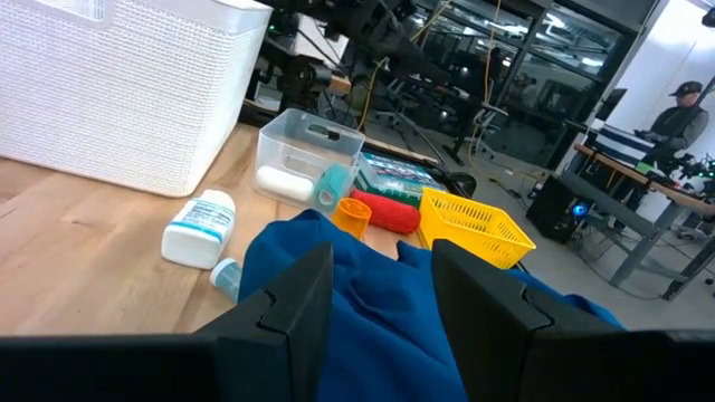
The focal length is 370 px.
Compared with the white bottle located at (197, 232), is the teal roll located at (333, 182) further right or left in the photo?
right
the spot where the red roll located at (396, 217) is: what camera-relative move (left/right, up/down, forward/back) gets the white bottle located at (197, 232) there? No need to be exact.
194 millimetres right, 5 millimetres up, 201 millimetres forward
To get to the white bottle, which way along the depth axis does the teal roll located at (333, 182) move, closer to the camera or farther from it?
closer
